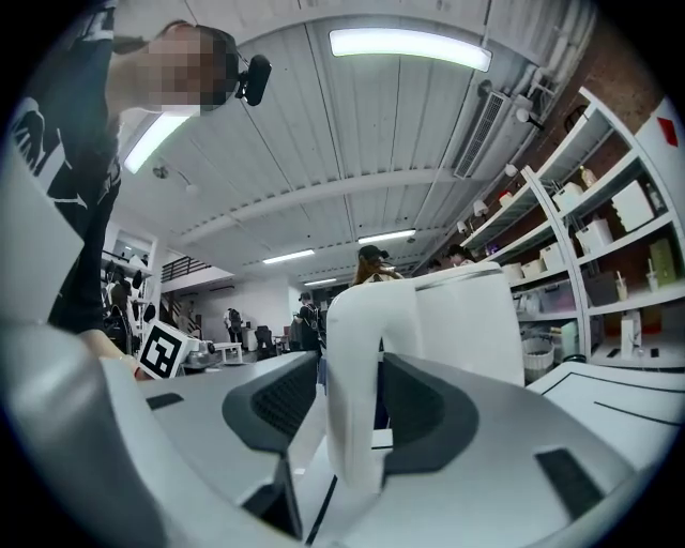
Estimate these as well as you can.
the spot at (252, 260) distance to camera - 4.15m
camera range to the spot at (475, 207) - 1.81m
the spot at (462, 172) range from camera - 1.74m
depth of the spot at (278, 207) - 2.24m
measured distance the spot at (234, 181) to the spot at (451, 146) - 2.83m
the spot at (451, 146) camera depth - 1.46m
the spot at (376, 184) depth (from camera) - 2.09m
